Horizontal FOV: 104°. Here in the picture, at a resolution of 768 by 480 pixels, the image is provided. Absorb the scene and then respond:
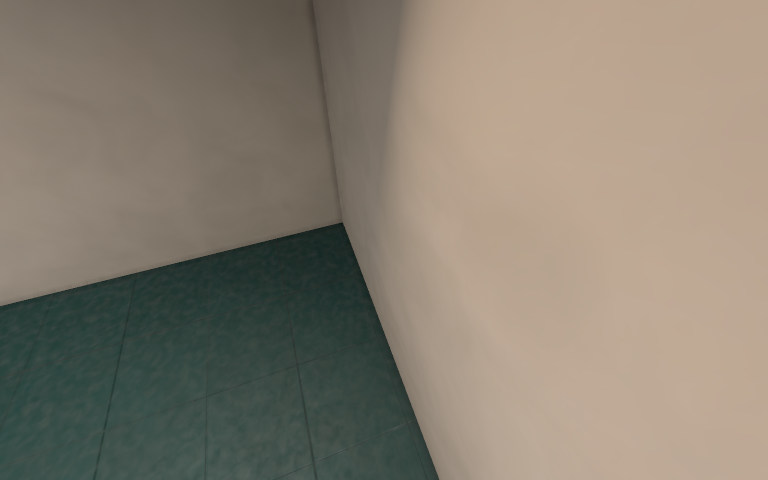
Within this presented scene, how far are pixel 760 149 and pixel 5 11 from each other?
1.868 metres

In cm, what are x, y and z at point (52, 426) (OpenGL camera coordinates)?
(-156.1, -87.8, -142.0)

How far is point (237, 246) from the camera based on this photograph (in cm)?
212.2

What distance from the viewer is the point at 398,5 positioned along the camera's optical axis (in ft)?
1.830

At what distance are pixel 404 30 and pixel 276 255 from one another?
1.789 meters

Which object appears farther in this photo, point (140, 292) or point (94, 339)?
point (140, 292)

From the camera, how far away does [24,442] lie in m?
1.378

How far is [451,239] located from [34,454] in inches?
82.34

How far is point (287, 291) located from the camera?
1905 millimetres

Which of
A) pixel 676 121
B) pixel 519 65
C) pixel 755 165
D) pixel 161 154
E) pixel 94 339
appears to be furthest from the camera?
pixel 94 339

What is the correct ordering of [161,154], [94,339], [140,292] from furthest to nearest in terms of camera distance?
[140,292]
[94,339]
[161,154]

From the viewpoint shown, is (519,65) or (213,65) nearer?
(519,65)

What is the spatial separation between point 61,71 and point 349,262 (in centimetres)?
157.3

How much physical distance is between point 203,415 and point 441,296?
4.703 feet

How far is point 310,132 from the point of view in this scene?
1.699 m

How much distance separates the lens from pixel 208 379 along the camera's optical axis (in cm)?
156.1

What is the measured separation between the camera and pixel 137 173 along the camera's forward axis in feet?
5.059

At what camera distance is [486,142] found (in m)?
0.415

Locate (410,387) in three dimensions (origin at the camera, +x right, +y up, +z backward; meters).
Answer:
(0.123, -0.685, -1.400)

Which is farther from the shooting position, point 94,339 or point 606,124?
point 94,339

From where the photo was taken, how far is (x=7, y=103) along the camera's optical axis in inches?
46.74

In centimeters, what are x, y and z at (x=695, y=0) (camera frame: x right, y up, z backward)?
(19.3, 14.8, -18.6)

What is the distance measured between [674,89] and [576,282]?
0.635 feet
